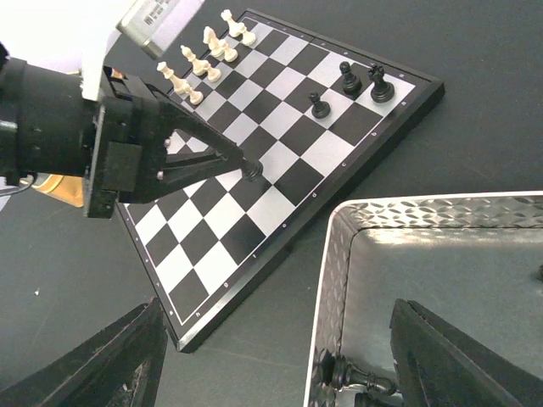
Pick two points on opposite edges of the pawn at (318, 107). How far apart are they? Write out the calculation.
Real size ≈ 2.2 cm
Endpoints: (309, 98), (327, 116)
Size in pixels = sqrt((327 - 309)^2 + (116 - 98)^2) = 25 px
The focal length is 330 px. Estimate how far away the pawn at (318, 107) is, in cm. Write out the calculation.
Depth = focal length * real size / size in pixels = 330 * 2.2 / 25 = 29.0 cm
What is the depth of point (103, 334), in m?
0.071
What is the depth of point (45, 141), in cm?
16.4
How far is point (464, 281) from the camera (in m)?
0.189
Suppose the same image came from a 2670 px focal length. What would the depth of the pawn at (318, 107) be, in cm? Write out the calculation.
Depth = focal length * real size / size in pixels = 2670 * 2.2 / 25 = 235.0 cm
